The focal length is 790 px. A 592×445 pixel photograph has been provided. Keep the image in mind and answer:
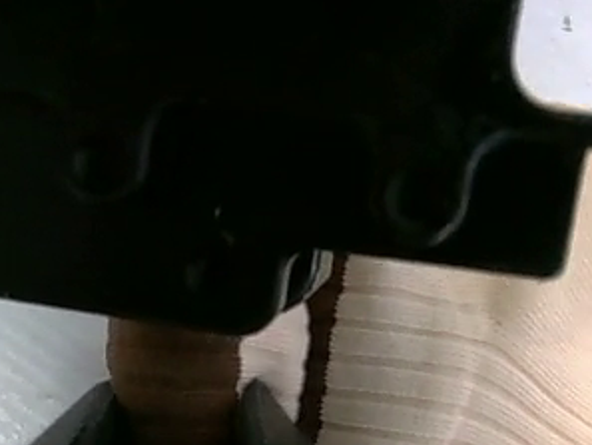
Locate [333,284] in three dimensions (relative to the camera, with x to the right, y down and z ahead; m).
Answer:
(0.007, 0.013, 0.161)

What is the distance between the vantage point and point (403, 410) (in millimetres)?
159

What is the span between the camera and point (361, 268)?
0.163 metres

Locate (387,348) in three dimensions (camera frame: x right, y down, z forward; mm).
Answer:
(18, 26, 160)

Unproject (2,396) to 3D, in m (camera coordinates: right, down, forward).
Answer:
(-0.058, 0.034, 0.147)

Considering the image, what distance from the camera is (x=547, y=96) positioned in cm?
19.0

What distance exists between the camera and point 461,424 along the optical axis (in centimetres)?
16.4

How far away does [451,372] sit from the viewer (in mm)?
164

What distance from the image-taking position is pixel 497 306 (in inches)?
6.79

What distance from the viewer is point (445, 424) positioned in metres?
0.162

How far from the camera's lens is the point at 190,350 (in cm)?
12.7

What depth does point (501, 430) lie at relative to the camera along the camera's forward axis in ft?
0.549
